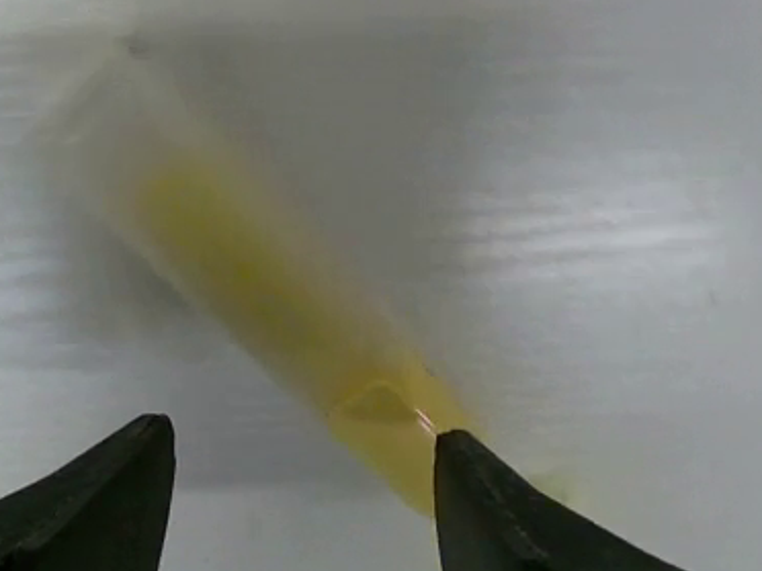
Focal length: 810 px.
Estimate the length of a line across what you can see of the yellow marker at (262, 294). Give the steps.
Physical span ~ 2.4 cm
Opposite edges: (228, 328), (316, 242)
Span in the image = sqrt((316 - 228)**2 + (328 - 242)**2) = 123 px
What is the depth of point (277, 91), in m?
0.138
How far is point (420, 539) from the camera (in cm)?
20.2
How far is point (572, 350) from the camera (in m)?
0.177
